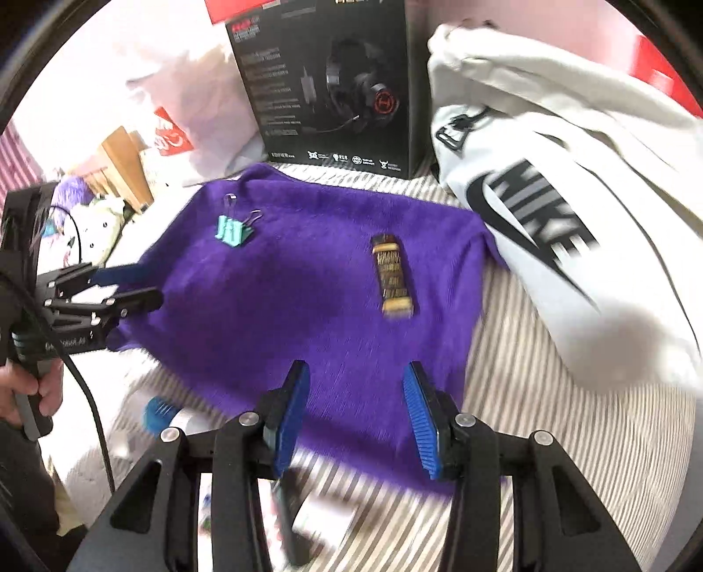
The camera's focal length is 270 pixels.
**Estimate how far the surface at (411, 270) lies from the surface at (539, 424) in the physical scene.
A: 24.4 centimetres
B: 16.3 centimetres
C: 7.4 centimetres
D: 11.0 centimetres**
B

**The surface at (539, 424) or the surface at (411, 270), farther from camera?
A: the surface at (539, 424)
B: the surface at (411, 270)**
B

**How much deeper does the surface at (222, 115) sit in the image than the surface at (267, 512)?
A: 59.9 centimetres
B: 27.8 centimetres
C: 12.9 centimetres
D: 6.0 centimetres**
C

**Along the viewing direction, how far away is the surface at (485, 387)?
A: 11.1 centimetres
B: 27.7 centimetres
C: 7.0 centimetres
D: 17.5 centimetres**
D

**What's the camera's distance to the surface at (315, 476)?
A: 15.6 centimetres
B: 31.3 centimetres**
A

